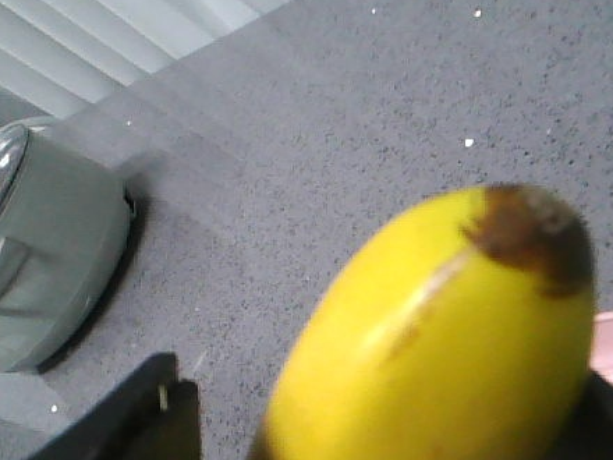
1. If I want the jaws centered on the banana @ (433, 375) vertically in the wrist view, how far up or down do I go? Spell it out.
up two centimetres
2. The banana @ (433, 375) — depth? Spell it out.
eight centimetres
